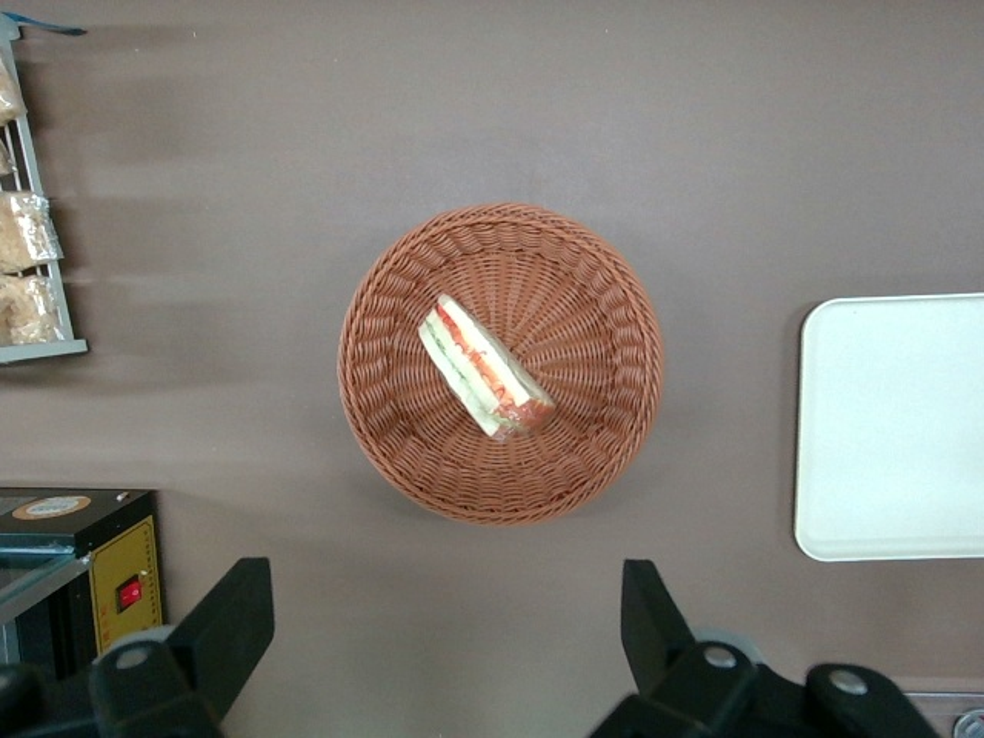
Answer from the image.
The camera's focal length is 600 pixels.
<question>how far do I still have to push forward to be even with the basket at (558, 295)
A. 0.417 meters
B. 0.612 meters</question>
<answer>A</answer>
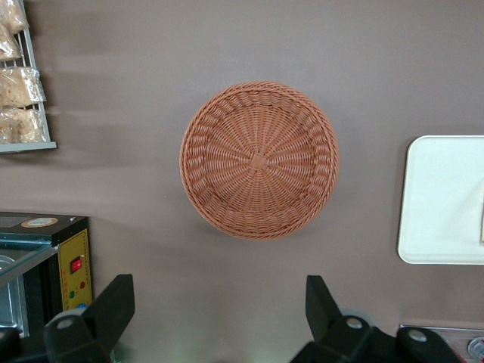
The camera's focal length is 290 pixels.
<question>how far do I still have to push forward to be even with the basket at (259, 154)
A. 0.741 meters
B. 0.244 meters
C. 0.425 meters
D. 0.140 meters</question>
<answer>C</answer>
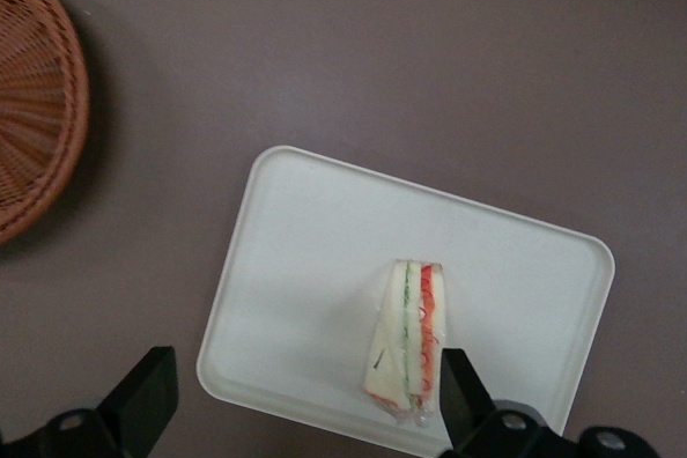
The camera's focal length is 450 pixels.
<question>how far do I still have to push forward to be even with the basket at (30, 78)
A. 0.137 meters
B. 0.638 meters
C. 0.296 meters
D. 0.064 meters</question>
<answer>C</answer>
